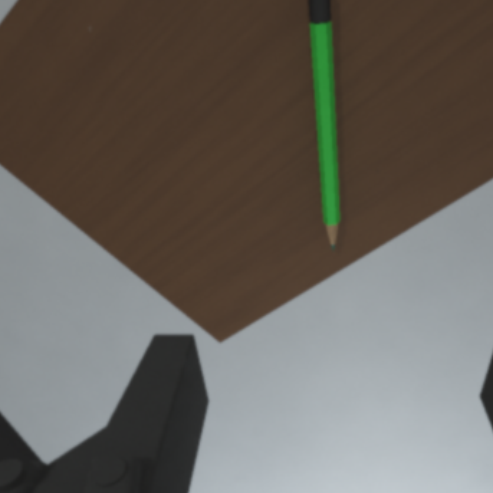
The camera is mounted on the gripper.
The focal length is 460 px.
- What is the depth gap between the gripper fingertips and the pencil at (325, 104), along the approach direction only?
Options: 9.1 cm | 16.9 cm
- 16.9 cm
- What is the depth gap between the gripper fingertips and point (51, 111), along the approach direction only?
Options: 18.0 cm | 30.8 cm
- 18.0 cm
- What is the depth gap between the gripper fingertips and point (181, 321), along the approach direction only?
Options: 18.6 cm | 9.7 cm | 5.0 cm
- 18.6 cm
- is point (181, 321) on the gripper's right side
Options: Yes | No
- No
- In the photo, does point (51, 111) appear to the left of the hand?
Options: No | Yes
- Yes
